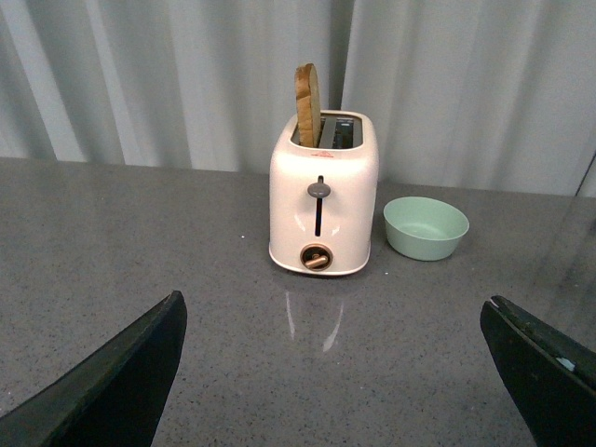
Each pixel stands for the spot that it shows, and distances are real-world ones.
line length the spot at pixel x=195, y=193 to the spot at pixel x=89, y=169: 27.5 cm
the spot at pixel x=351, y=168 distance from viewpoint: 39.6 cm
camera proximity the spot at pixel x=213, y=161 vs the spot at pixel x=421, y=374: The spot at pixel x=421, y=374
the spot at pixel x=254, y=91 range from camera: 68.9 cm
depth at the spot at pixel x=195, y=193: 69.0 cm
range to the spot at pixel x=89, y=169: 78.4 cm
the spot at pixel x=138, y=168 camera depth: 78.8 cm
